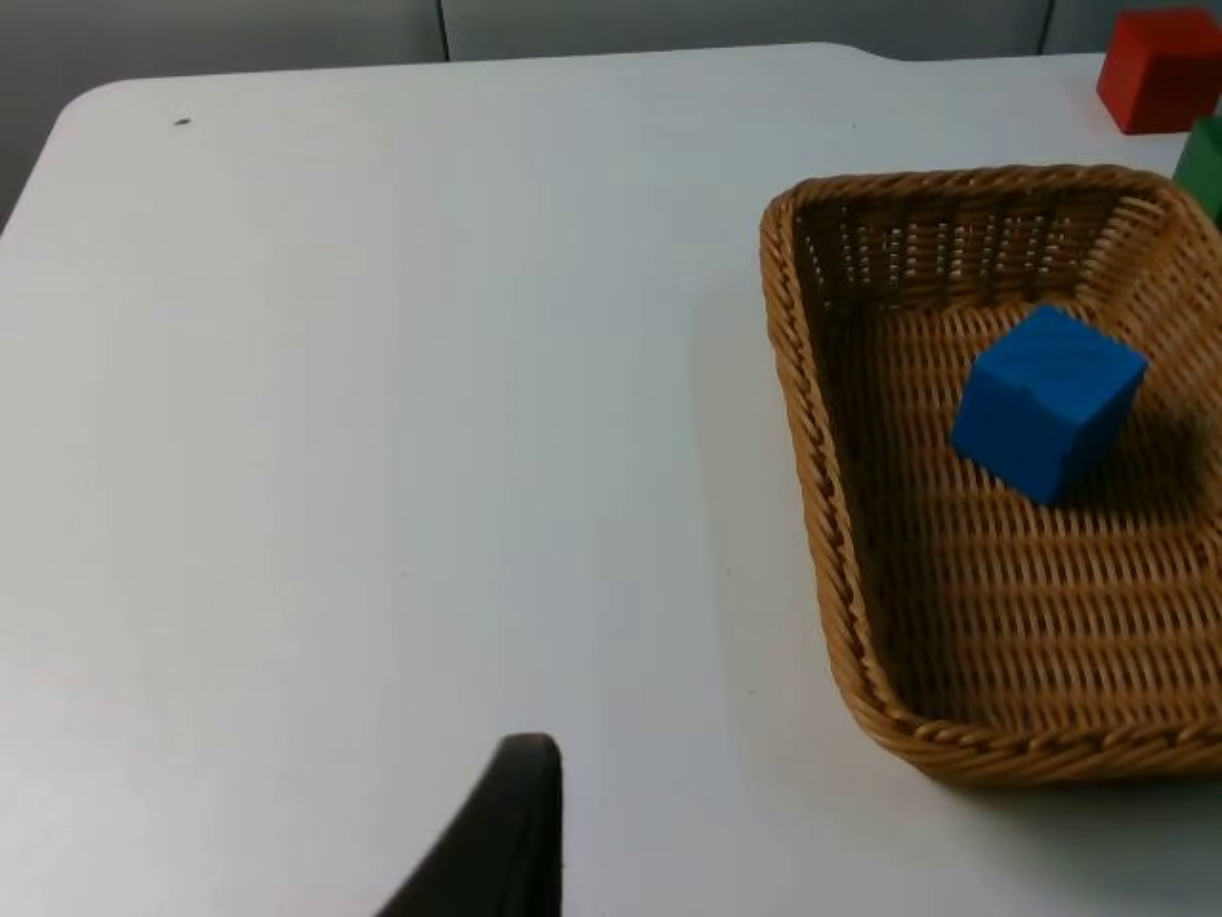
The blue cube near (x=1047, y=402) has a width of 66 millimeters.
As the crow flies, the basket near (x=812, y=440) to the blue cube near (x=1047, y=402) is 94 millimeters.
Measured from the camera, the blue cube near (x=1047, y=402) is 458 millimeters away.
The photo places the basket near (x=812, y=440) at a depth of 448 millimeters.
